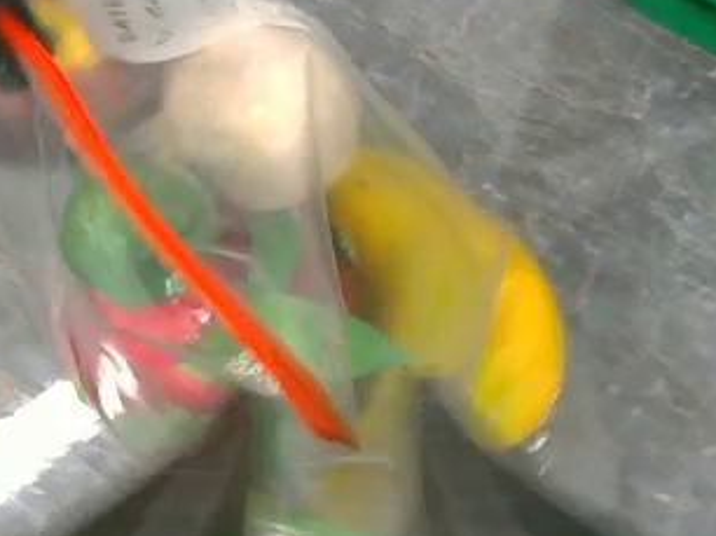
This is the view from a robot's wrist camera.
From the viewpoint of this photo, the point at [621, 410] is 0.37 metres away.
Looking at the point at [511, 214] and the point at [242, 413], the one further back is the point at [511, 214].
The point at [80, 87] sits 0.20 metres from the camera.
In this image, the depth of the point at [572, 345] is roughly 0.38 metres.
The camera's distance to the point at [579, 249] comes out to 0.39 metres.
